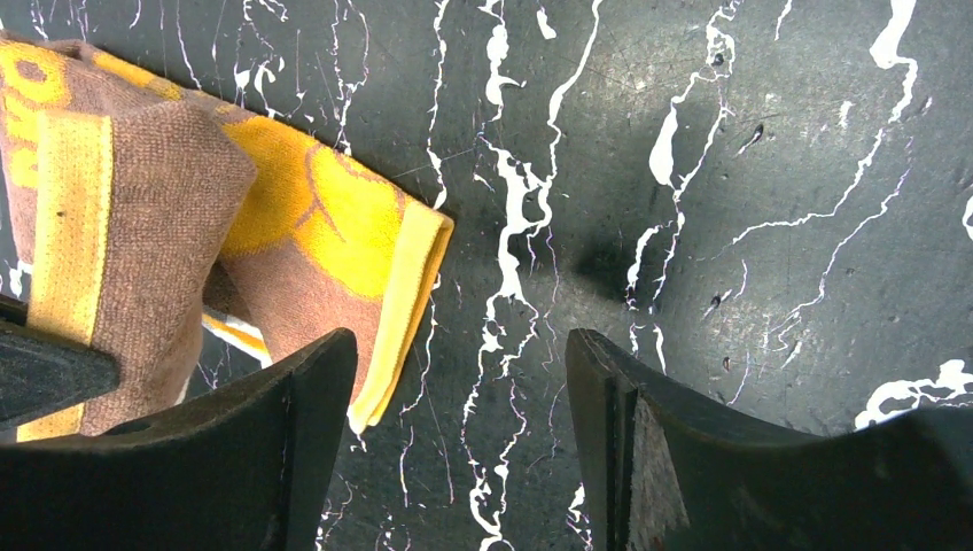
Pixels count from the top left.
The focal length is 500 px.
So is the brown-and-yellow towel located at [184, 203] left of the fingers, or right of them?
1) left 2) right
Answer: 1) left
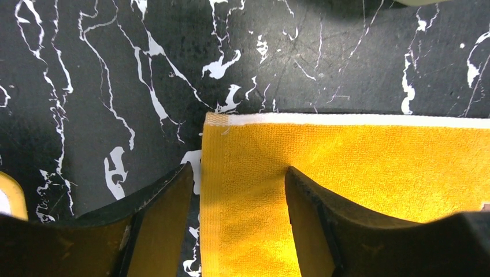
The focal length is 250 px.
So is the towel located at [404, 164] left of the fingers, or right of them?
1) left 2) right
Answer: 2) right
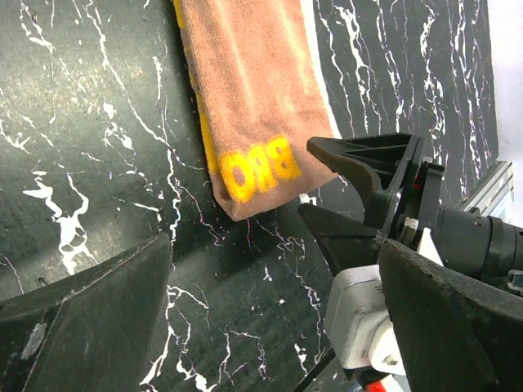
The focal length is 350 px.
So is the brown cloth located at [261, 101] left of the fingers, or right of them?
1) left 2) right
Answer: 1) left
